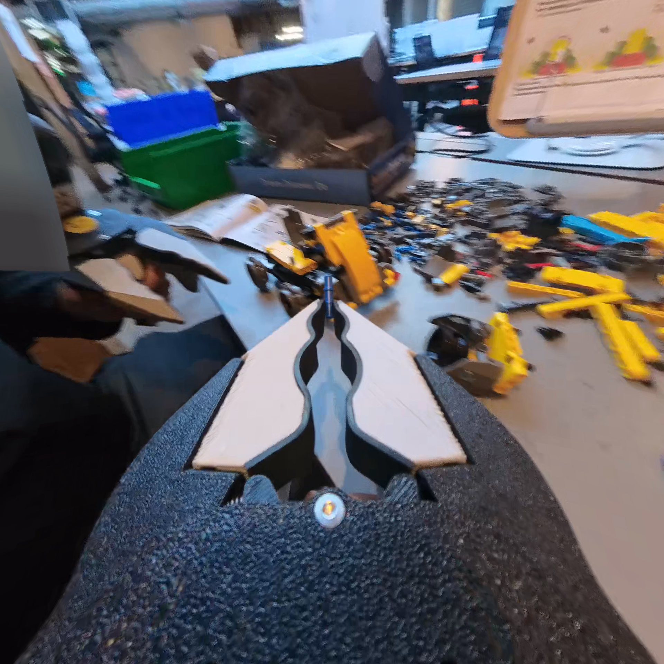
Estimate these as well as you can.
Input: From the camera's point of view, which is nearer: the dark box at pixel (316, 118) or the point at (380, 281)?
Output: The point at (380, 281).
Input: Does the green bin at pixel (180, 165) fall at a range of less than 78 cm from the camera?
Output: Yes.
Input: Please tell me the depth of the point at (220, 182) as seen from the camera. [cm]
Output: 61.7 cm.
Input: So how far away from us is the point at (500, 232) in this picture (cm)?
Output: 34.3 cm.
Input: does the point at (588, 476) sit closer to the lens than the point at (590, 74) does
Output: Yes.
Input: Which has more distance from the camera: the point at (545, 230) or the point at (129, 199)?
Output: The point at (129, 199).
